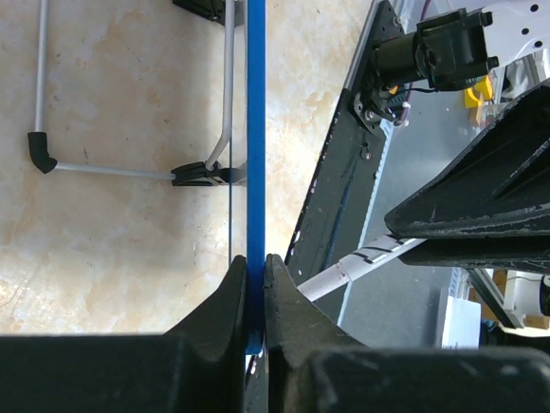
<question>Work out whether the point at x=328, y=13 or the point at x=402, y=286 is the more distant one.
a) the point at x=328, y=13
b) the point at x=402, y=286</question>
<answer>b)</answer>
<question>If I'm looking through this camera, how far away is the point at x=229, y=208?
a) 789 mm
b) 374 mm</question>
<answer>b)</answer>
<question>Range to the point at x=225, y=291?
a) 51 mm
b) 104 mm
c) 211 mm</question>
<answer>b)</answer>
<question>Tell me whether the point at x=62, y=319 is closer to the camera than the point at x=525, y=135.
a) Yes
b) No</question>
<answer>b)</answer>
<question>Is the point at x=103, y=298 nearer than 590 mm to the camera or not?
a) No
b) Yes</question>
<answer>b)</answer>
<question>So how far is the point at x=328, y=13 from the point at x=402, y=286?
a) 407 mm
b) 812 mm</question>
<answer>a)</answer>
